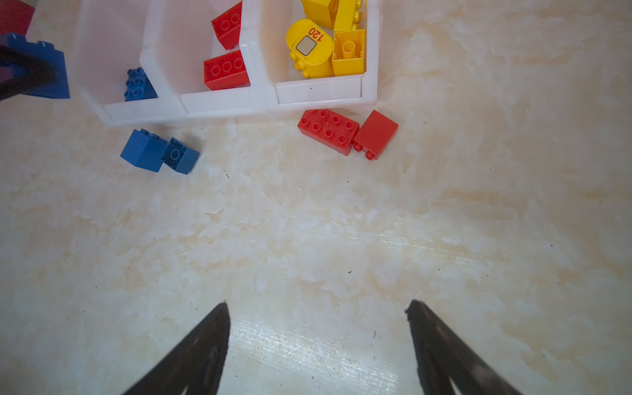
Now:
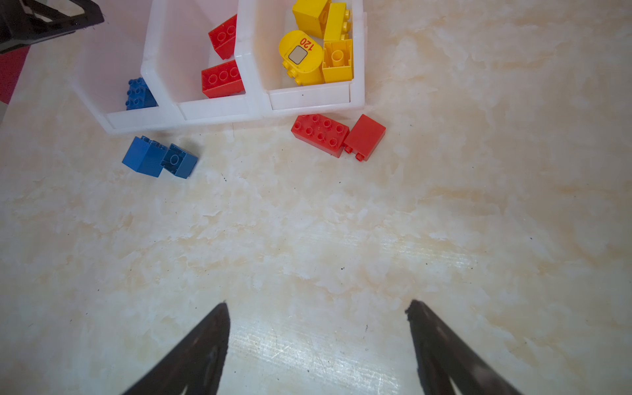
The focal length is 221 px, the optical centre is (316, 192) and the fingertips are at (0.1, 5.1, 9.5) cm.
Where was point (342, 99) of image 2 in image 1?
[353, 94]
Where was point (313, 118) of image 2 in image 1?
[321, 113]
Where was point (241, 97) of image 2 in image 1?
[245, 89]
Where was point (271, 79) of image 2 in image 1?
[277, 71]
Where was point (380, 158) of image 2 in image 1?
[392, 157]
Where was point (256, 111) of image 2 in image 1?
[261, 105]
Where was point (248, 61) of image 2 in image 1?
[253, 50]
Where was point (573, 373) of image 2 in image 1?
[593, 387]
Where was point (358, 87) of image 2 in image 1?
[370, 80]
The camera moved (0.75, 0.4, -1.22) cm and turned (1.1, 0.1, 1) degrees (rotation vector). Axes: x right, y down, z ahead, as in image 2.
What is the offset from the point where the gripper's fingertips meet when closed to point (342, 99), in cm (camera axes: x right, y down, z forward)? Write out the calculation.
Same point in image 1: (353, 94)
Lens distortion: small
Without the rotation = (353, 94) rotated by (-1.1, -0.1, -1) degrees = (351, 98)
Disparity in x = 351 - 342 = 9 px, too small to triangulate
Estimated depth ≈ 24.3 cm
Right of the camera ≈ 2.8 cm
Down from the camera ≈ -9.5 cm
From the fingertips = (right, down, depth) - fingertips = (2.8, -9.5, 24.3) - (0.1, 5.1, 9.5) = (2.7, -14.6, 14.8) cm
Would closing now pinch that exact spot? no
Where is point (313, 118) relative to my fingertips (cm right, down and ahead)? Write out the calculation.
Same point in image 1: (321, 113)
Lens distortion: small
Without the rotation = (321, 113) rotated by (-1.1, -0.1, -1) degrees = (319, 118)
Disparity in x = 319 - 313 = 6 px, too small to triangulate
Estimated depth ≈ 26.0 cm
Right of the camera ≈ -0.4 cm
Down from the camera ≈ -8.1 cm
From the fingertips = (right, down, depth) - fingertips = (-0.4, -8.1, 26.0) - (0.1, 5.1, 9.5) = (-0.5, -13.2, 16.5) cm
Would closing now pinch that exact spot? no
